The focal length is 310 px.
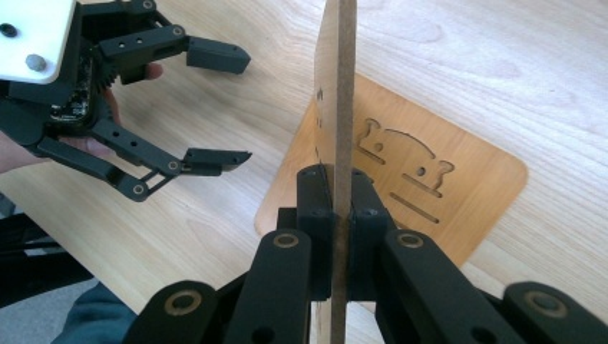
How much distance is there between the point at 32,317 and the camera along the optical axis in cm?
154.7

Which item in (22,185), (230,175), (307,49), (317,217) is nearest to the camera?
(317,217)

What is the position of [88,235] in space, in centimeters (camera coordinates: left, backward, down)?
(22.7, -32.6, 6.8)

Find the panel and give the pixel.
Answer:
(337, 93)

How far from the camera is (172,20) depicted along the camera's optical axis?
256mm

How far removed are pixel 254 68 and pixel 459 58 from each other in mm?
142

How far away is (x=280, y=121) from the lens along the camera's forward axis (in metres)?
0.237

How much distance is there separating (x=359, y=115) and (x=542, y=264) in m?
0.148

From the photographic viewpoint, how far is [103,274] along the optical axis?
1.073 feet

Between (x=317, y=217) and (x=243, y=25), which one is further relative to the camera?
(x=243, y=25)

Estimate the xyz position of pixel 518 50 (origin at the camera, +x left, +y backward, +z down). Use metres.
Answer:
(-0.127, -0.182, -0.071)

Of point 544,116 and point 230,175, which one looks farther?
point 230,175

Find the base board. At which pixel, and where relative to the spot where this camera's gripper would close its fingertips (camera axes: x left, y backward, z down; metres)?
[461, 188], offset (-0.090, -0.083, 0.004)

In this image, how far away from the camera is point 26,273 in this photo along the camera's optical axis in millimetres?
373

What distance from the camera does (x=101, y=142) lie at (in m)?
0.180

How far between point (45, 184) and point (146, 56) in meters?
0.248

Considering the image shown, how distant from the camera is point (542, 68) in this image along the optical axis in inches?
7.06

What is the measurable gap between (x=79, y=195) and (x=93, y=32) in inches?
8.24

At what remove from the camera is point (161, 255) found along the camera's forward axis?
0.296 meters
